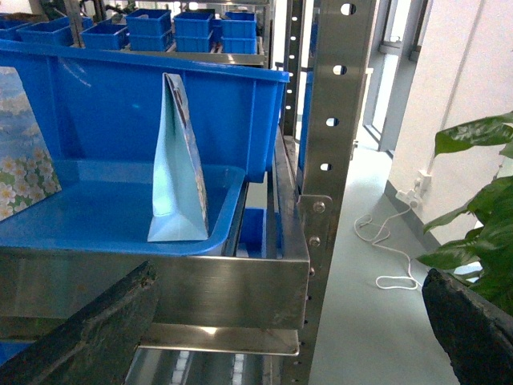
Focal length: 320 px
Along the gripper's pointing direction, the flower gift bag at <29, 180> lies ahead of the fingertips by 25.8 cm.
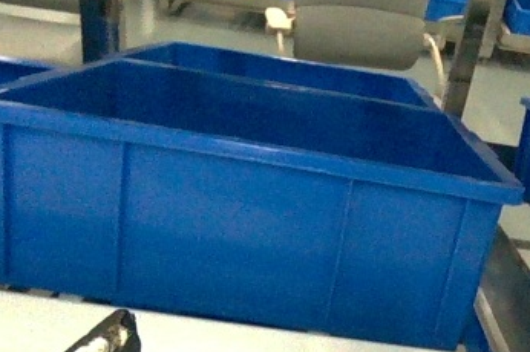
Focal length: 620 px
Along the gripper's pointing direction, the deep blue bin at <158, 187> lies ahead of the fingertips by 36.3 cm.
